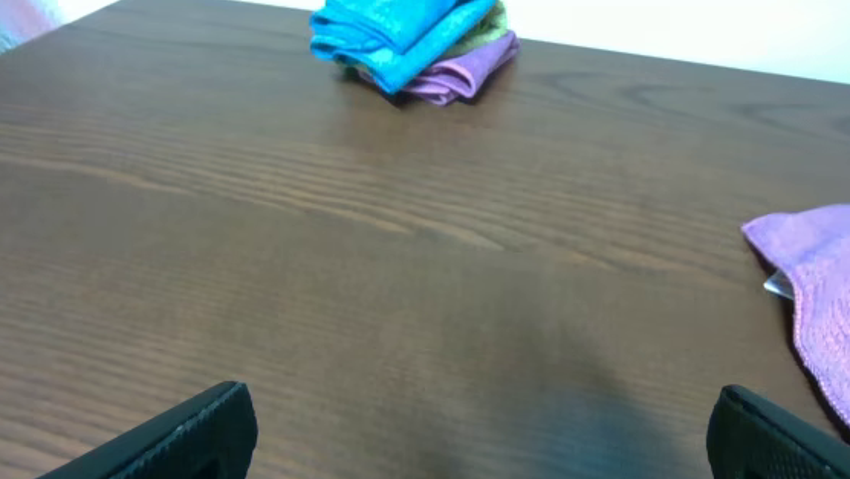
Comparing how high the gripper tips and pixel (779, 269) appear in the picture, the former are lower.
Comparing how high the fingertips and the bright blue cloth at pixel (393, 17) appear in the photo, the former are lower.
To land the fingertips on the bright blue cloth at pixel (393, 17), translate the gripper 6.7 centimeters left, 5.3 centimeters up and 35.5 centimeters forward.
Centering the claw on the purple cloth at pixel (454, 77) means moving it 2.1 centimeters left and 0.3 centimeters up.
